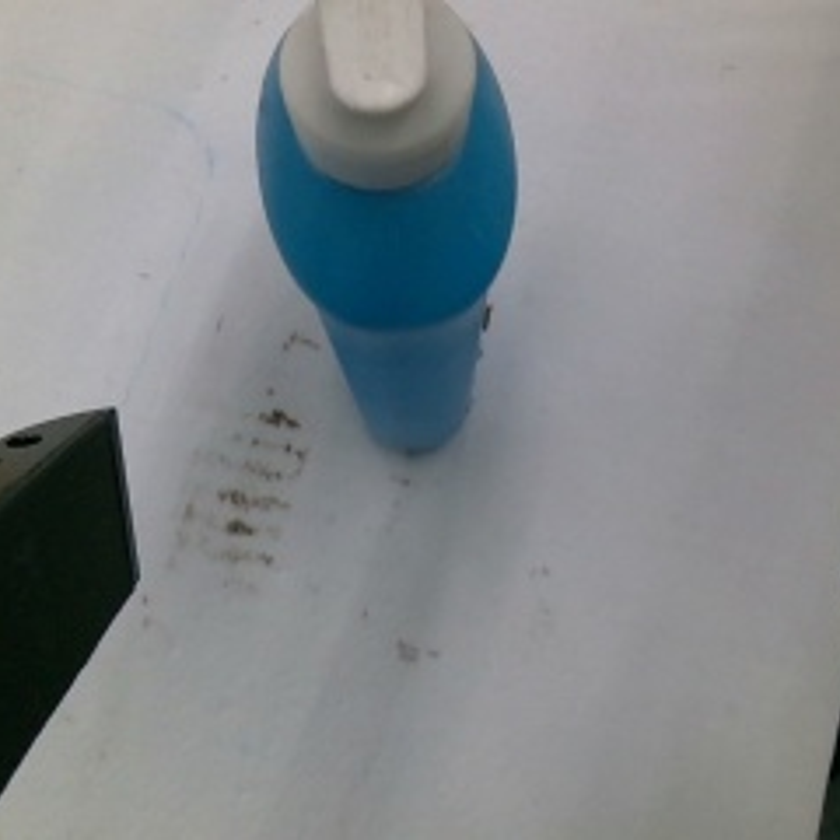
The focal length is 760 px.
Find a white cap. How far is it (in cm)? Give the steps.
Pixel: (376, 54)
Opposite edges: (285, 94), (470, 94)
Size in pixels = 470 - 285 = 185 px
True size ≈ 3.0 cm
Distance = focal length · true size / size in pixels = 760 · 3.0 / 185 = 12.3 cm
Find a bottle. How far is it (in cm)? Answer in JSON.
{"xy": [383, 124], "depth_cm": 11.8}
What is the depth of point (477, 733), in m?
0.283
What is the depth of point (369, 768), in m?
0.280
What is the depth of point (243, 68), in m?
0.336
